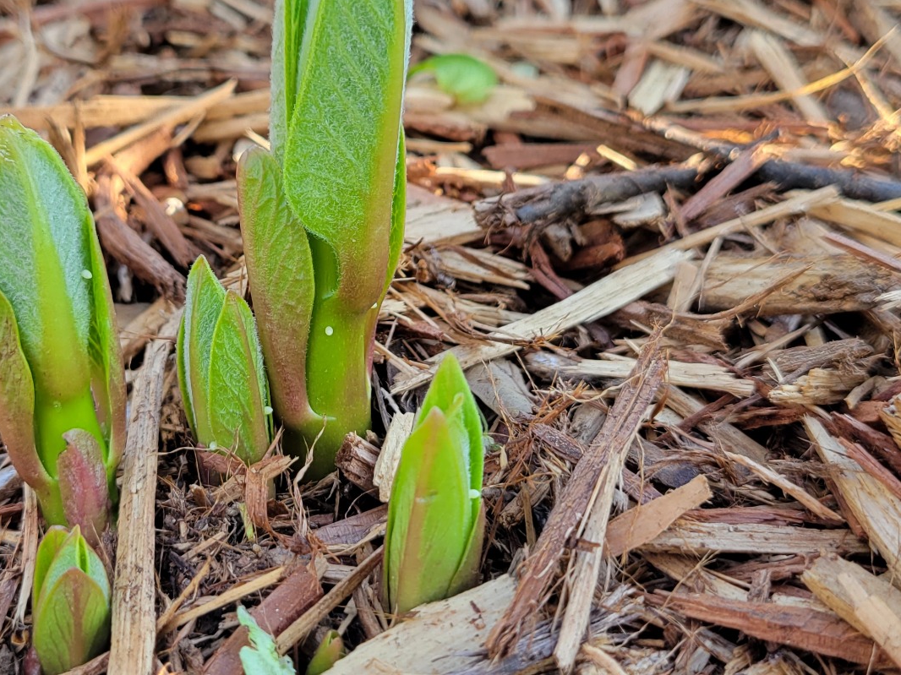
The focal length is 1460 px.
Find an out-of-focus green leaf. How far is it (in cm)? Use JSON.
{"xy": [460, 76], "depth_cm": 33.7}
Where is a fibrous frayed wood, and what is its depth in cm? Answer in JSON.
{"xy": [580, 497], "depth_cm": 21.6}
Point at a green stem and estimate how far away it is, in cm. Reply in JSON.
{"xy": [333, 369], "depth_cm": 22.6}
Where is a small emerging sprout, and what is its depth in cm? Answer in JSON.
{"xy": [328, 165], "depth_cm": 20.5}
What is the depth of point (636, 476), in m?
0.231
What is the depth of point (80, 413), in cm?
22.0
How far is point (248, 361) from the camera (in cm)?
21.7
